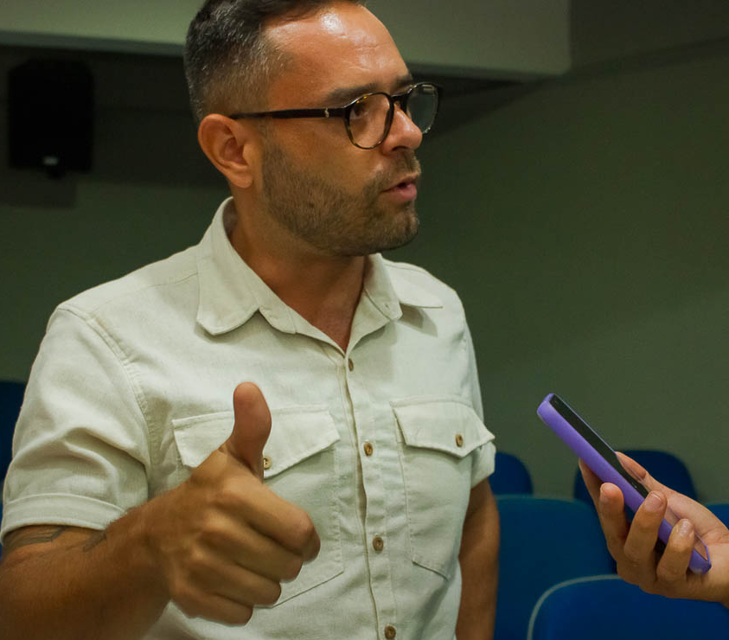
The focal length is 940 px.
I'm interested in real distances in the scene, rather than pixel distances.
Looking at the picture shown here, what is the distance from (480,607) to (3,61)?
17.5ft

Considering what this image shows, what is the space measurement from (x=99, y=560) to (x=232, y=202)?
716 millimetres

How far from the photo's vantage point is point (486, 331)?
5.07m

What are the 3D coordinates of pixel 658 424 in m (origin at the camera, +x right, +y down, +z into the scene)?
(1.25, 0.44, 4.03)

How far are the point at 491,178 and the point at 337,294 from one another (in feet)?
12.5

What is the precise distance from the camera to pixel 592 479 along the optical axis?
1132 mm

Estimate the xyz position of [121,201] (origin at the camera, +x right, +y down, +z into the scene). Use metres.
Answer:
(-1.60, -0.78, 6.17)

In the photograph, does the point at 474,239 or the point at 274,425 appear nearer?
the point at 274,425

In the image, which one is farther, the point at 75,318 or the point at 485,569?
the point at 485,569

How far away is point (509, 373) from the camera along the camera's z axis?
4.92m

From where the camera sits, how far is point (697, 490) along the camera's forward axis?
3.88 metres

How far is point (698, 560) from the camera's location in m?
1.10

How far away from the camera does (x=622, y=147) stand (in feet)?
13.8

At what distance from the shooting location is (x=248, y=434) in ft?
2.61

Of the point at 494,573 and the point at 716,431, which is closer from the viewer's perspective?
the point at 494,573

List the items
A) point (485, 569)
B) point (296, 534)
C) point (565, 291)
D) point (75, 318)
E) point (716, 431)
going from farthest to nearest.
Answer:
1. point (565, 291)
2. point (716, 431)
3. point (485, 569)
4. point (75, 318)
5. point (296, 534)

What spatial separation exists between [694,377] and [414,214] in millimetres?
2925

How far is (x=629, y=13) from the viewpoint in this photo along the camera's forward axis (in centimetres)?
415

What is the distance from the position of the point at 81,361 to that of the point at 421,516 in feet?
1.64

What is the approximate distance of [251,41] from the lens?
1313mm

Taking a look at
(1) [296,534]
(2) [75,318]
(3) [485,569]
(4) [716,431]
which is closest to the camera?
(1) [296,534]

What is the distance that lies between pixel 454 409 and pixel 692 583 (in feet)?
1.36

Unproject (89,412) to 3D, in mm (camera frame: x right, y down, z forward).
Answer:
(-329, 110, 1114)
